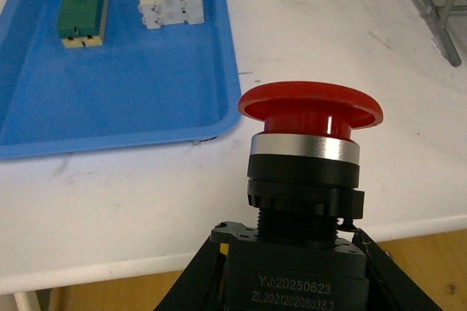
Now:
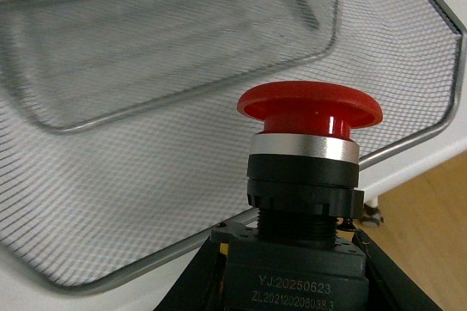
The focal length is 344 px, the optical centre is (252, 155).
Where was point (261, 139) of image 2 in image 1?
moved
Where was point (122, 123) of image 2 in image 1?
hidden
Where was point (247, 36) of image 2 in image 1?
[460, 68]
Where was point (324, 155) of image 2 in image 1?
moved
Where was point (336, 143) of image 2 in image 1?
moved
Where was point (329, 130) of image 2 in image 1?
moved
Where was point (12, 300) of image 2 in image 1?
hidden
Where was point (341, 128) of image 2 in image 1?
on the gripper
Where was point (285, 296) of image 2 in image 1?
on the gripper
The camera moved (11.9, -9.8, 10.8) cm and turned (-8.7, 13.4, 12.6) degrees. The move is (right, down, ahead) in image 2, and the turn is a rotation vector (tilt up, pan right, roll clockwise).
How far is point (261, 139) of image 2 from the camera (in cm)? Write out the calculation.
Match in image 1: it moved, so can't triangulate
Depth by eye ≈ 8.6 cm
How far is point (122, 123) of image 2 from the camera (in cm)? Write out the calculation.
Match in image 1: hidden, so can't triangulate
Depth by eye ≈ 26.2 cm
